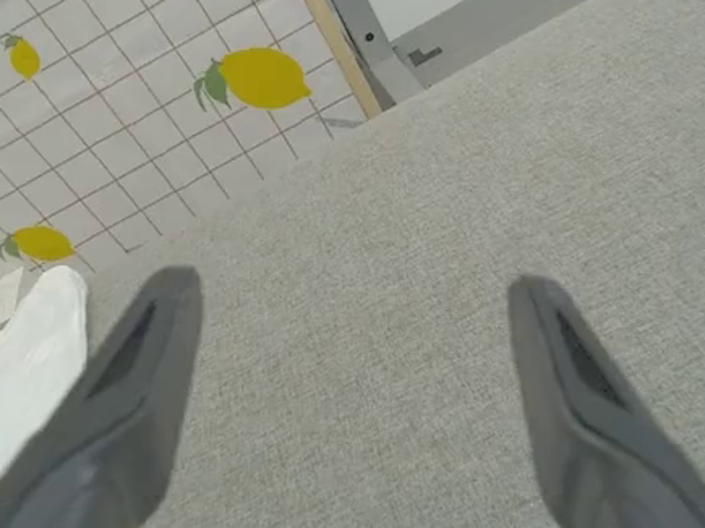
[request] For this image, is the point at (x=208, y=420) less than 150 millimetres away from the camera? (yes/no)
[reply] No
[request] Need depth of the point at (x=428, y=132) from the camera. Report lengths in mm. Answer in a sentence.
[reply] That's 382 millimetres.
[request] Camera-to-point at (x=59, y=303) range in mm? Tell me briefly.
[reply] 403 millimetres or so.
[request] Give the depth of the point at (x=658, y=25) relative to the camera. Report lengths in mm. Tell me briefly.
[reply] About 364 millimetres.
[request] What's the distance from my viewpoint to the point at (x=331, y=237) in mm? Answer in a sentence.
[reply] I'd say 350 millimetres.
